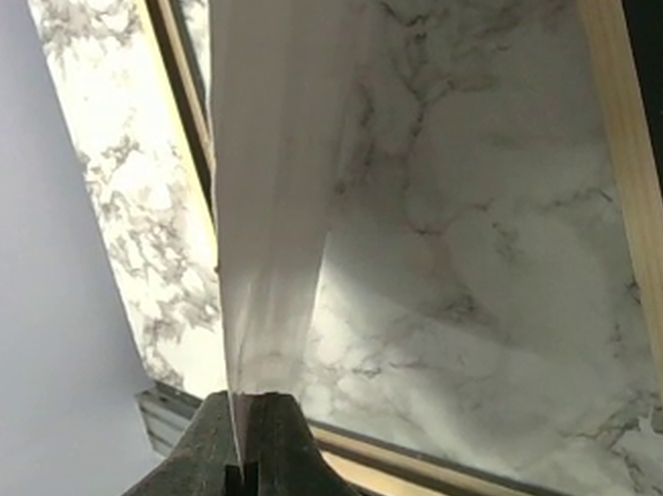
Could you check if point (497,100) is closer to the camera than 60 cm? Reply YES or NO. YES.
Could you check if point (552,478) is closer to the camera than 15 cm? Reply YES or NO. NO.
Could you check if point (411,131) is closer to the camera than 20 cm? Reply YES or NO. NO.
